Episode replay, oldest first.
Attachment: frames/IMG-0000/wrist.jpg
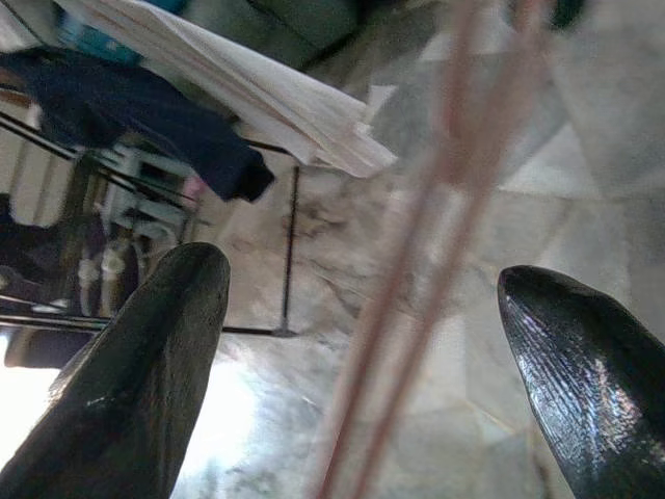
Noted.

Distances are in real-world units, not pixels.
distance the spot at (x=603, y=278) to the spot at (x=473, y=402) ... 312 mm
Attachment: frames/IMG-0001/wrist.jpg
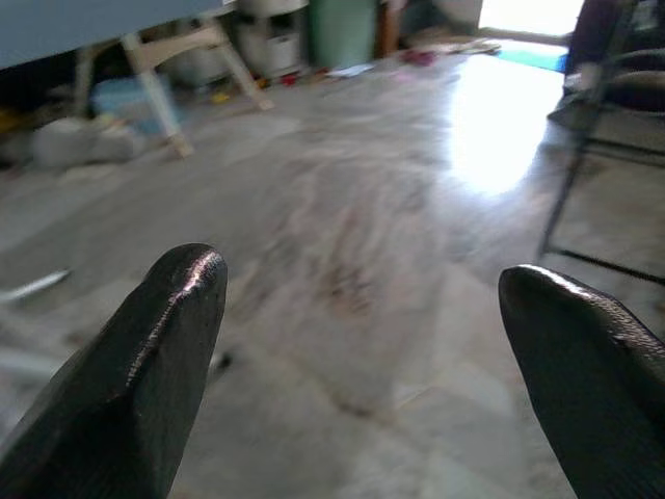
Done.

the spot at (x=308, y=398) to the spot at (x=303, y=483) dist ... 152 mm
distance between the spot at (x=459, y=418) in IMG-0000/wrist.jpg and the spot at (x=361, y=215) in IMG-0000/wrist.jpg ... 528 mm
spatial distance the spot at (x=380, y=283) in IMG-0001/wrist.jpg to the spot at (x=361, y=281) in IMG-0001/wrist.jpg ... 50 mm
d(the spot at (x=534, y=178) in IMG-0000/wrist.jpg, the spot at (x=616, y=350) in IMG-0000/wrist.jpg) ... 832 mm
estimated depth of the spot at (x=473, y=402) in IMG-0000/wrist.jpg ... 771 mm
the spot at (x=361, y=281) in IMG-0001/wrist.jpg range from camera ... 1063 mm
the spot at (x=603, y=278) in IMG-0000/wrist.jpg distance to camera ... 677 mm
